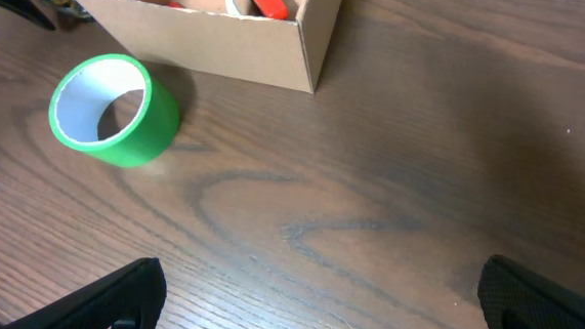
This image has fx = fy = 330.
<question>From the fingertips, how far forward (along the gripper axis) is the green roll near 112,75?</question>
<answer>approx. 234 mm</answer>
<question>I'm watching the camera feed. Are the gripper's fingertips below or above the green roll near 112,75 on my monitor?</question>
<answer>below</answer>
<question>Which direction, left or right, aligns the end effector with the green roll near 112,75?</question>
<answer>left</answer>
